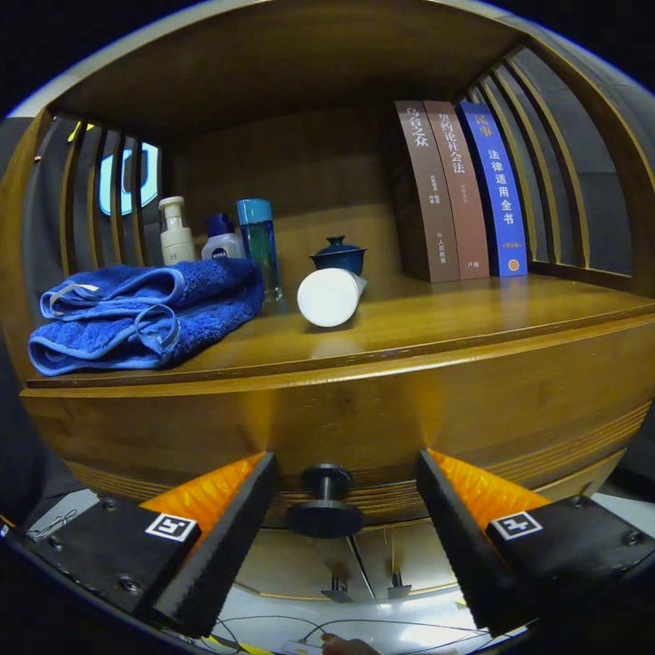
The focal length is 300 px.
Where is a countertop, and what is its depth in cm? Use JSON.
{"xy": [486, 315], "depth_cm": 16.0}
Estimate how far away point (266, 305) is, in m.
0.318
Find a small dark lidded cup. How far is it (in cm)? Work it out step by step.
Position in the image: (337, 256)
Edge pixels: (319, 251), (363, 258)
Size in pixels = √((363 − 319)² + (258 − 251)²) = 45 px
Physical size ≈ 5.4 cm
Distance = focal length × physical size / size in pixels = 300 × 5.4 / 45 = 36.0 cm
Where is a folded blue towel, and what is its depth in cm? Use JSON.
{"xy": [145, 315], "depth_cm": 13.8}
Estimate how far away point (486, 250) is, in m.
0.289
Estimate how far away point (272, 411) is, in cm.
12.3
